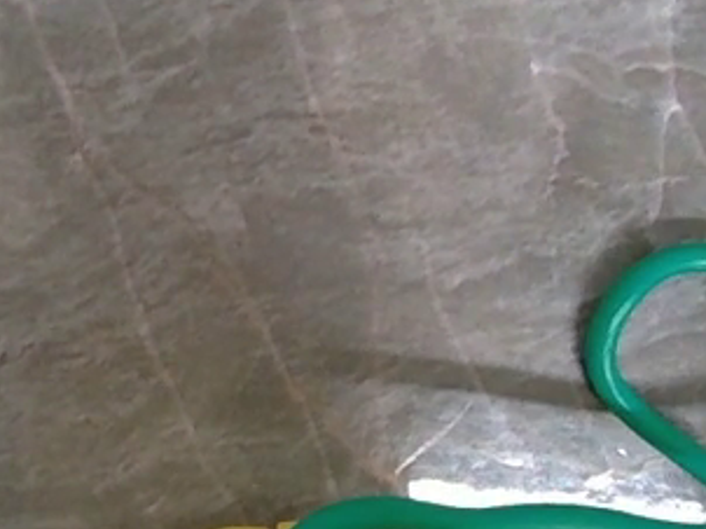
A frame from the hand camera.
Q1. Distance of pixel <164, 57> from the lens? Tell me briefly.
A1. Close to 3.2 inches.

Q2. Need depth of pixel <499, 431> from the camera. Tell me briefly.
A2. About 3.8 inches.

Q3. what depth is pixel <667, 87> at
Tell me briefly.
A3. Maybe 3.7 inches.

Q4. Can you tell how far pixel <508, 122> is from the camera? Tell me briefly.
A4. 3.6 inches.

Q5. How far off is pixel <75, 427> from whoever took this picture? Tell me briefly.
A5. Pixel <75, 427> sits about 3.5 inches away.

